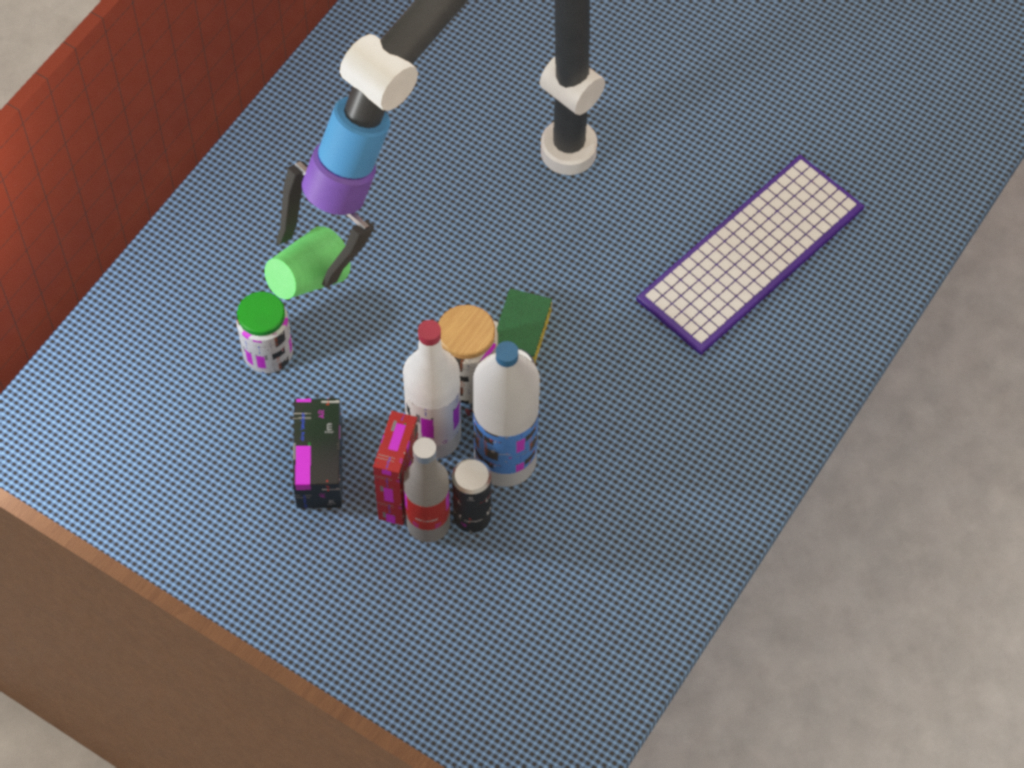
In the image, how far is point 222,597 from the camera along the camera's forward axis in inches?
122.64

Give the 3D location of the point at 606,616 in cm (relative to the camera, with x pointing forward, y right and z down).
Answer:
(310.7, 12.9, 31.6)

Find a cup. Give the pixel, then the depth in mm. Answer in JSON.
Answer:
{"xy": [305, 263], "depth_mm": 2981}

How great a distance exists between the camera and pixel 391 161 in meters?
3.455

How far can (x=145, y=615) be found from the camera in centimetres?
281.7

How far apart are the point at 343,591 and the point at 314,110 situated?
2.628 feet

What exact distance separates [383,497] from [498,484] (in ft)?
0.596

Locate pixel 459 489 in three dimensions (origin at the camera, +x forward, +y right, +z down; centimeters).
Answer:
(305.1, -7.0, 14.1)

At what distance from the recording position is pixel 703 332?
3300 millimetres

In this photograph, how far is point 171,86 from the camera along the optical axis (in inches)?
131.11

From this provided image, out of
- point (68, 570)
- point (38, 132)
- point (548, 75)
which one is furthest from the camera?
point (548, 75)

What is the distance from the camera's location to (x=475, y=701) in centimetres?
304.7

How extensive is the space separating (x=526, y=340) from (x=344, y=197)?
1.601 feet

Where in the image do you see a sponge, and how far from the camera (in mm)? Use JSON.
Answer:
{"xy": [524, 320], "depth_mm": 3284}

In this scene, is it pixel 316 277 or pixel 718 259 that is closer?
pixel 316 277

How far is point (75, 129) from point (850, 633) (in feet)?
5.050

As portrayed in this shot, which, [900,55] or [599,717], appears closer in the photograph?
[599,717]

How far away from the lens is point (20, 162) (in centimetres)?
305.5

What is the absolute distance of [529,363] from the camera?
3004 millimetres
